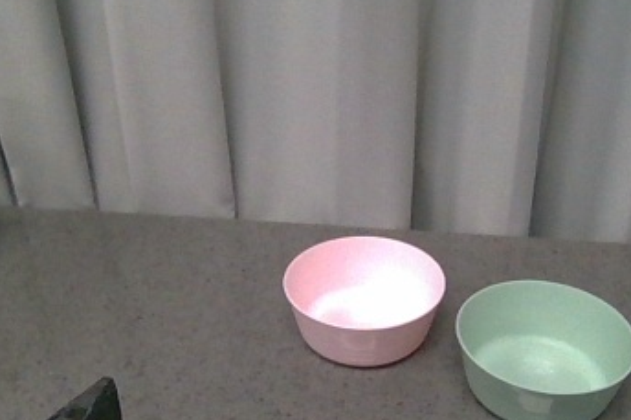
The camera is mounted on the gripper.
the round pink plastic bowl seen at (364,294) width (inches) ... 4.4
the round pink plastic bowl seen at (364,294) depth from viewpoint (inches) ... 23.4
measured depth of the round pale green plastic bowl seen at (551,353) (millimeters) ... 529
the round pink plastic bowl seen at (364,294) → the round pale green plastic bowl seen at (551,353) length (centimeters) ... 15.4
